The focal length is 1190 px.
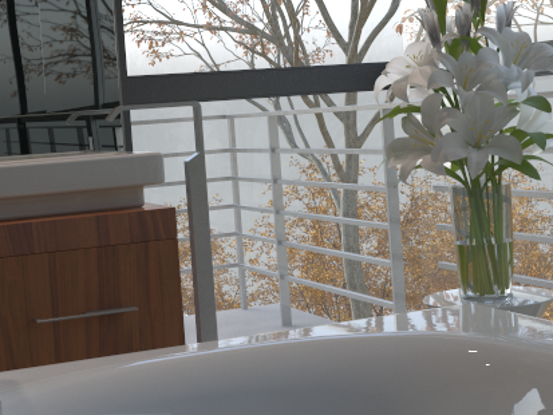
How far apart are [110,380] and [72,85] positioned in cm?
159

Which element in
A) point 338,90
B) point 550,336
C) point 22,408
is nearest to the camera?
point 22,408

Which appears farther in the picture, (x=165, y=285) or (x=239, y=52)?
(x=239, y=52)

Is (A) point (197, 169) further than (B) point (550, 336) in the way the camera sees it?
Yes

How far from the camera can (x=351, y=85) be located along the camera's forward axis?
3887 millimetres

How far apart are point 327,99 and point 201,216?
72.1 ft

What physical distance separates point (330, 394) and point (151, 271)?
3.49ft

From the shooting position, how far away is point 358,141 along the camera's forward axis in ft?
83.7

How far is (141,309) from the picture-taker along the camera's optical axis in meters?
3.15

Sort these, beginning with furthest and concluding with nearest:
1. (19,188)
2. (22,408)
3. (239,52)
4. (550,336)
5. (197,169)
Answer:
1. (239,52)
2. (197,169)
3. (19,188)
4. (550,336)
5. (22,408)

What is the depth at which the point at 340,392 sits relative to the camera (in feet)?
7.21

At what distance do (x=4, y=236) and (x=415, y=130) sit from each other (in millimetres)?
1085

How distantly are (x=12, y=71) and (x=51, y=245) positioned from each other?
2.13 feet

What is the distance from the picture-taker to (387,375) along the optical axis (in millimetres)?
2201

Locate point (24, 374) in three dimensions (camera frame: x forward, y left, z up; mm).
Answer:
(2148, 451, -297)

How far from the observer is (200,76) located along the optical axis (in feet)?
12.1

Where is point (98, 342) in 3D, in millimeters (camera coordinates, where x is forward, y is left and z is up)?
(3109, 463, -348)

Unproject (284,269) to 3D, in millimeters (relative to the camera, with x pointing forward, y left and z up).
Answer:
(9737, -65, -505)

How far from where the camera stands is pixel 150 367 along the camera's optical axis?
2166 millimetres

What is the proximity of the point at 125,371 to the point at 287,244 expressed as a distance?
7.31 m

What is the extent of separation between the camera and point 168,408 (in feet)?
6.93

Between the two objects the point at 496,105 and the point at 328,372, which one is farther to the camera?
the point at 496,105

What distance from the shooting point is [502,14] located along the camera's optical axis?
270 centimetres
